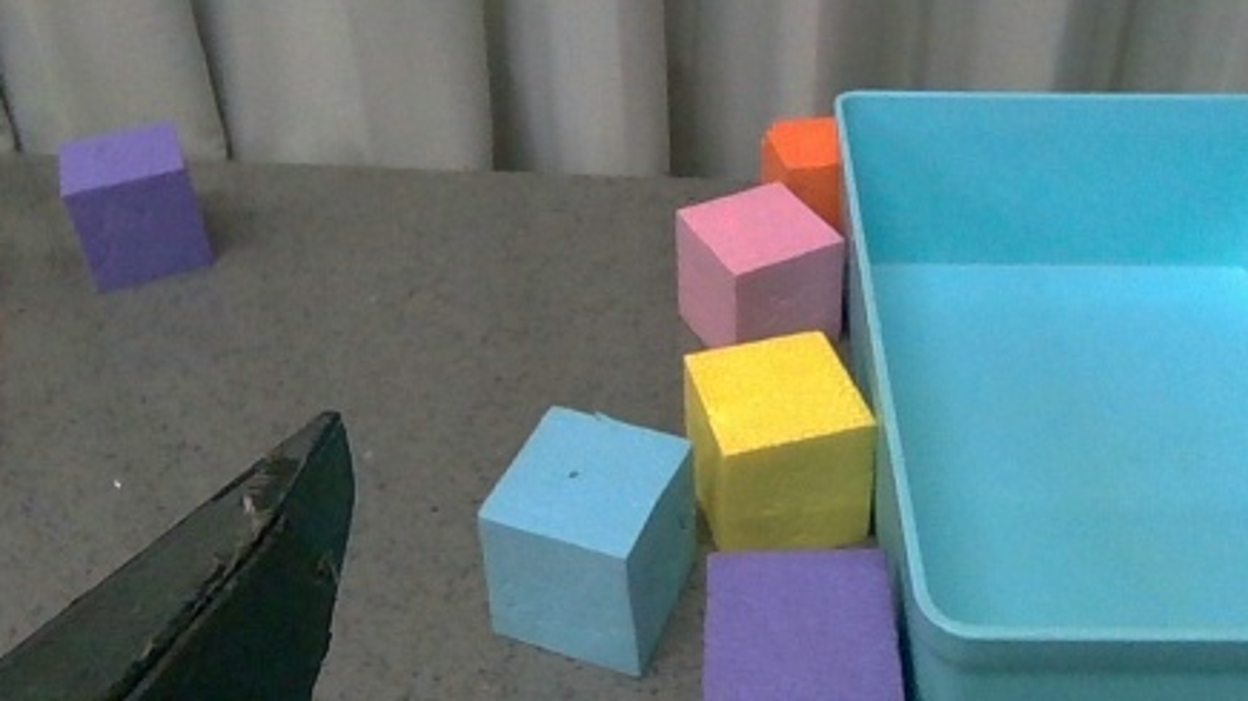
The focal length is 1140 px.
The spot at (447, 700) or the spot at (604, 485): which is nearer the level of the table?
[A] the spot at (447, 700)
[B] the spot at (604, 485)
A

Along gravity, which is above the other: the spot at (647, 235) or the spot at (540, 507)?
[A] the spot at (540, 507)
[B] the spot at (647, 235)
A

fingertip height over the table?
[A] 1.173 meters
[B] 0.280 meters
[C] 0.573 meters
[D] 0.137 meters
B

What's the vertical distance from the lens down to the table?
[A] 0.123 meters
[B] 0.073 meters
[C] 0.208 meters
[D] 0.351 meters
D

